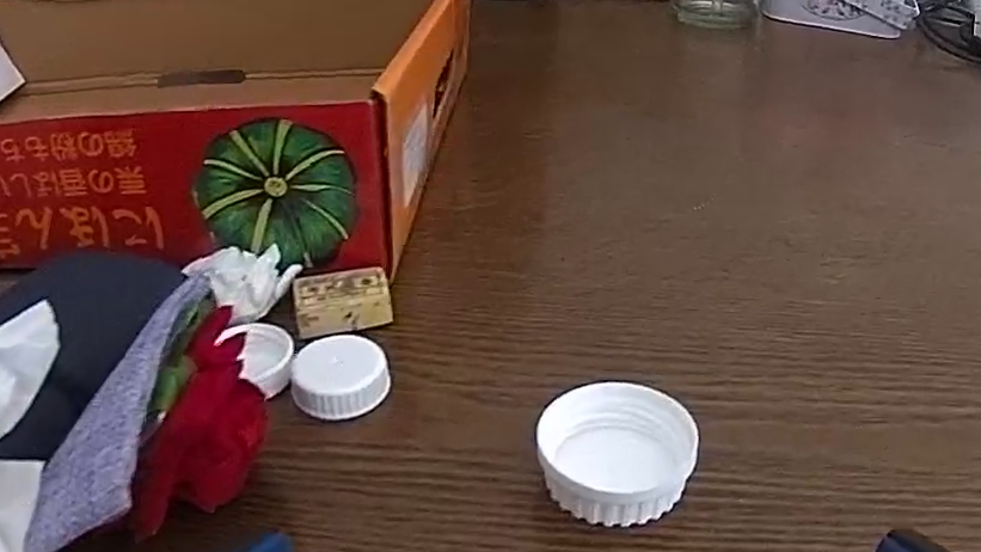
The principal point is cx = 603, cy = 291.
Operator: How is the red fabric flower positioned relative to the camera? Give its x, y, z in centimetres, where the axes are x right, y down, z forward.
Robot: (-9.0, 2.2, 19.7)
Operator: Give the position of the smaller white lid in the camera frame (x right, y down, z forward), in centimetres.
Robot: (-7.3, 1.6, 25.5)
